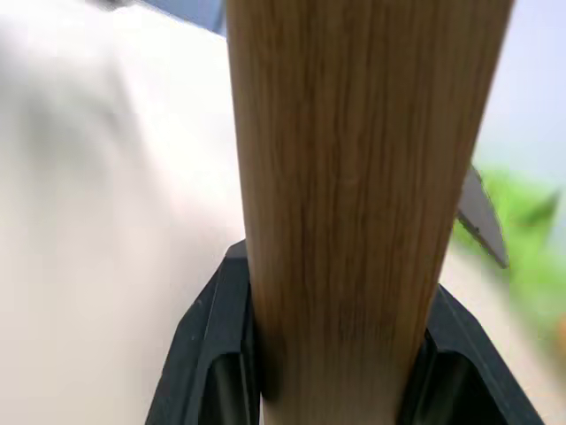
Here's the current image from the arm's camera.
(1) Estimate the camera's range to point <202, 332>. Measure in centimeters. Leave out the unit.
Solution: 5.9
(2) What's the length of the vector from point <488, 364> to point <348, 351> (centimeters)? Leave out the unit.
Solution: 2.3
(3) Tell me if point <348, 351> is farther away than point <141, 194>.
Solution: no
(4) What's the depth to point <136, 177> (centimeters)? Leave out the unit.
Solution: 22.3
